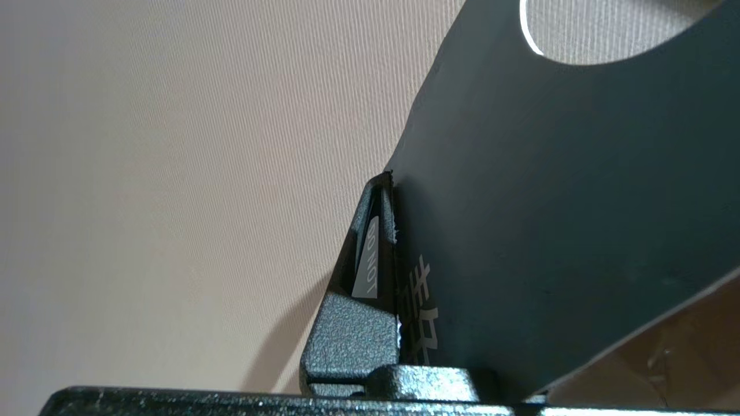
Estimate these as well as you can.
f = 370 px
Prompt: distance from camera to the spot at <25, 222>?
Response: 25.8 centimeters.

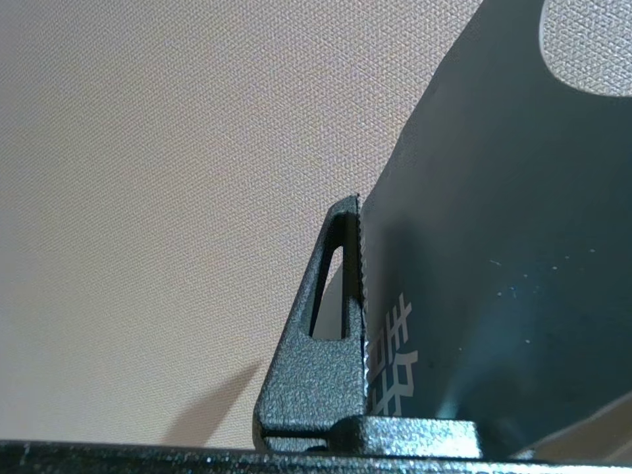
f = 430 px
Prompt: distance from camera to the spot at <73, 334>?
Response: 25.9 centimeters.

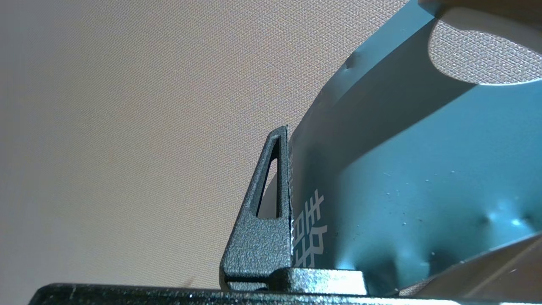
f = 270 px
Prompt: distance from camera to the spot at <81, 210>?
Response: 27.3 centimeters.

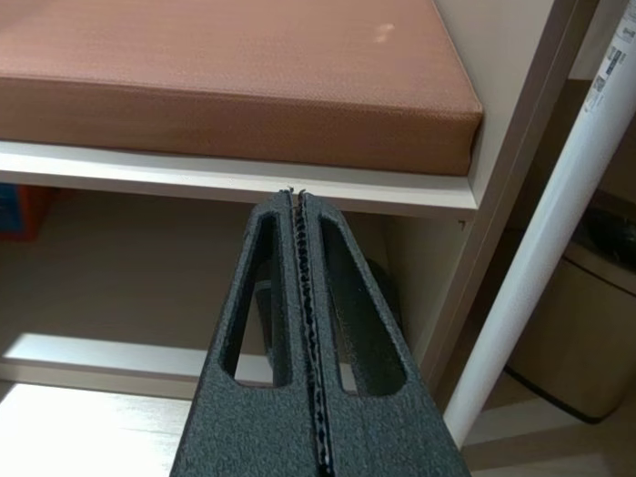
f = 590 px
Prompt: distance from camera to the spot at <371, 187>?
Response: 68.8 centimeters.

